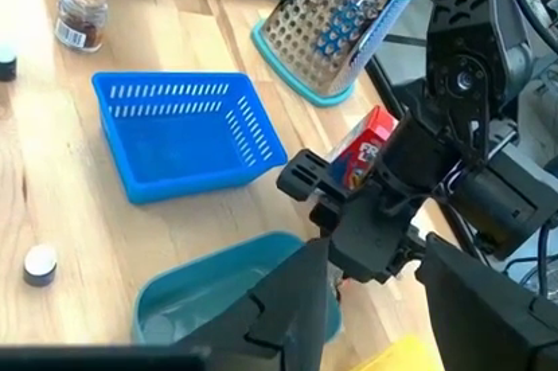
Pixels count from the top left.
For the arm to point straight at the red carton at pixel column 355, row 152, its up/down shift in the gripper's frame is 7.2 cm down.
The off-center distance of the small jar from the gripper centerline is 24.4 cm left.
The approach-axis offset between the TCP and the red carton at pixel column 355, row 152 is 33.8 cm.
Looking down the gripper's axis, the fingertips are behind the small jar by 33.0 cm.
